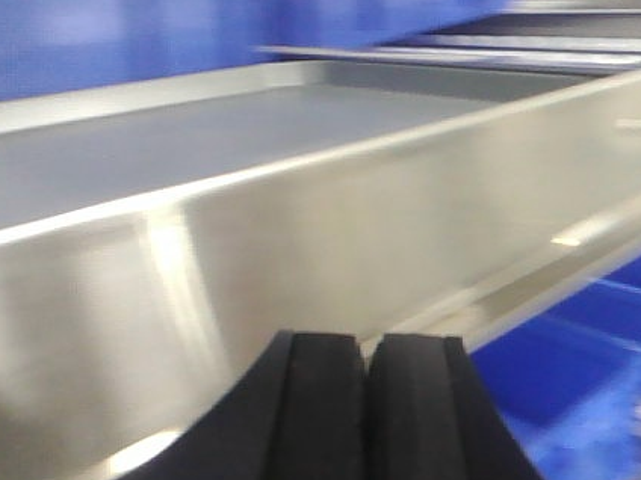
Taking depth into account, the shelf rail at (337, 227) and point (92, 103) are 25.5 cm apart.
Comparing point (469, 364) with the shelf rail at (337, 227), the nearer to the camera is point (469, 364).
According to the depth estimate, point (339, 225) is 23.1 cm from the camera.
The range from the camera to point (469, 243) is 28.0 cm.
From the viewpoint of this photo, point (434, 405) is 9.5 cm away.
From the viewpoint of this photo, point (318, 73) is 60.1 cm away.
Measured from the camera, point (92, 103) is 43.5 cm away.
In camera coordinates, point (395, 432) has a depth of 8.9 cm.
